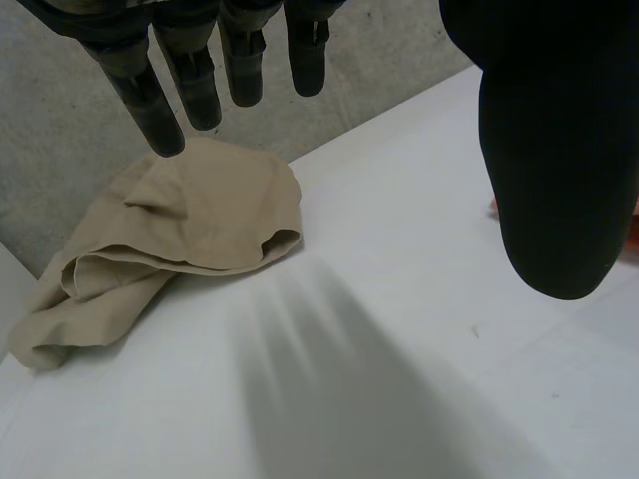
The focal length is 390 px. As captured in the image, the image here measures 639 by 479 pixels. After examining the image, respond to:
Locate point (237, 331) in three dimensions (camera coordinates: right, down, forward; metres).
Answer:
(-0.062, 0.067, 0.293)

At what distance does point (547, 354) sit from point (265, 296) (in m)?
0.206

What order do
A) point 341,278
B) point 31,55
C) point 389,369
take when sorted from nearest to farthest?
point 389,369
point 341,278
point 31,55

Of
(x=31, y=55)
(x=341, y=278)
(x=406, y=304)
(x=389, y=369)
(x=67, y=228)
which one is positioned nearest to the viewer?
(x=389, y=369)

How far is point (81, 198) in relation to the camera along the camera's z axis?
59.9cm

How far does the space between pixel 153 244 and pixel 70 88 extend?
344mm

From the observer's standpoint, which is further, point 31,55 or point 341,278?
point 31,55

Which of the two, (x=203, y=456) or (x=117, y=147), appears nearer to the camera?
(x=203, y=456)

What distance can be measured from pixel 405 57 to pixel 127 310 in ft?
1.957

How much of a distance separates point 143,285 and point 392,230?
0.236 metres

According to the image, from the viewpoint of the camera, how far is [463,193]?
12.88 inches

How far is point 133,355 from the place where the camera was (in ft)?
1.077

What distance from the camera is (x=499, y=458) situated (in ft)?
0.490

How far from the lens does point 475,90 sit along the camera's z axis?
567 mm

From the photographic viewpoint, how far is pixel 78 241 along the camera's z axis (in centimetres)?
44.7

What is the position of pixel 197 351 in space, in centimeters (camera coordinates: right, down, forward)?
(-9.3, 8.2, 29.4)

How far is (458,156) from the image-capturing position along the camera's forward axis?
0.392 metres

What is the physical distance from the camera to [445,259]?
0.264 meters

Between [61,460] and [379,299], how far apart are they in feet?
0.771

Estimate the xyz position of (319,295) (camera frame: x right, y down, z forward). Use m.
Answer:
(-0.001, 0.039, 0.289)

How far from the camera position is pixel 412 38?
668mm

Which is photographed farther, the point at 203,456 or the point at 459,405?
the point at 203,456

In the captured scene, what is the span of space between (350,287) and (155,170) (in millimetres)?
280
